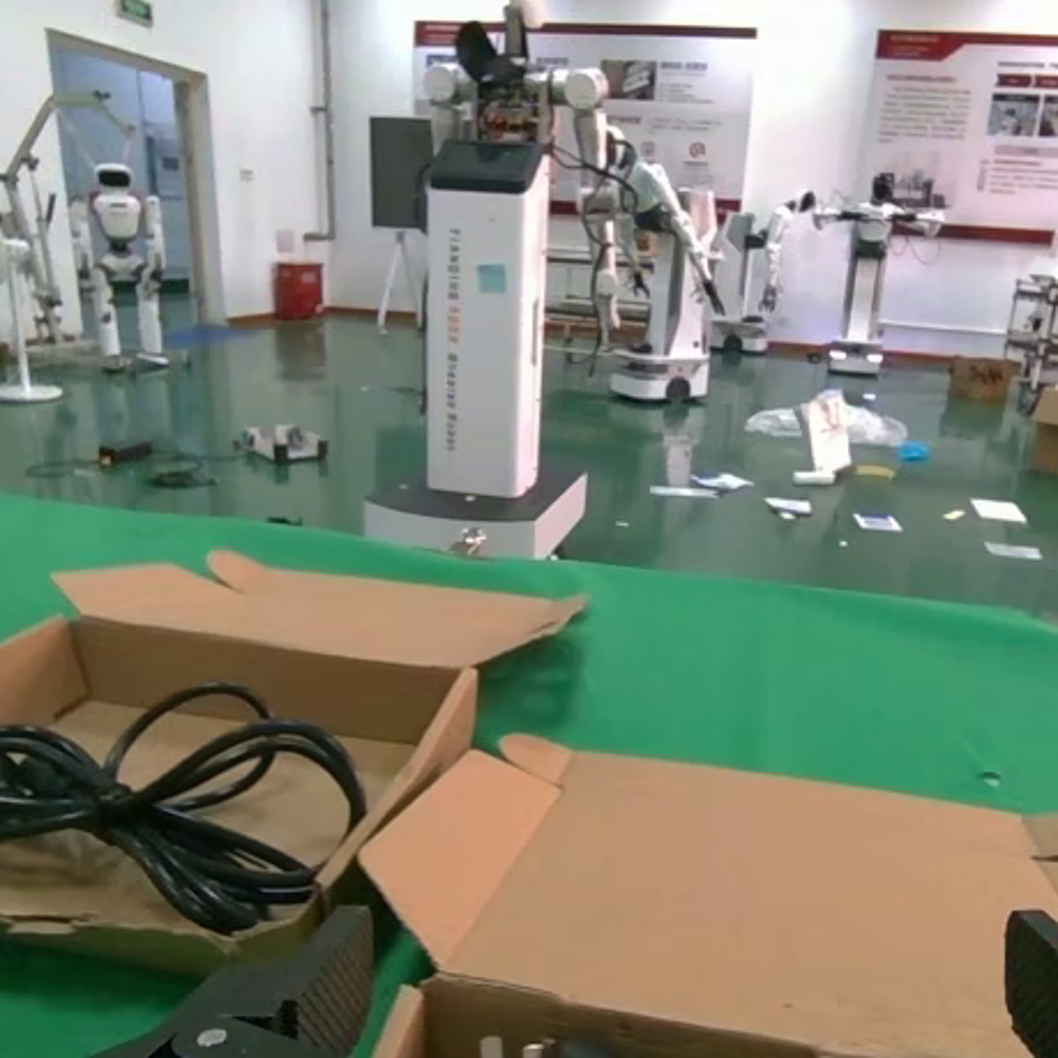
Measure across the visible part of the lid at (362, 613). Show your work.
True size ≈ 30.9 cm
Edges: (56, 574), (541, 637)
Size in pixels = √((541 - 56)² + (637 - 574)²) = 489 px
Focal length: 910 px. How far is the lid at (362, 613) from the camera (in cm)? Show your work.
Depth = focal length · true size / size in pixels = 910 · 30.9 / 489 = 57.5 cm
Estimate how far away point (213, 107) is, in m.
6.13
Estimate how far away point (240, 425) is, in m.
4.65
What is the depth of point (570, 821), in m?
0.42
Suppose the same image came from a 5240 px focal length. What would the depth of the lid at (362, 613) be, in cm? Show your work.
Depth = focal length · true size / size in pixels = 5240 · 30.9 / 489 = 331.1 cm
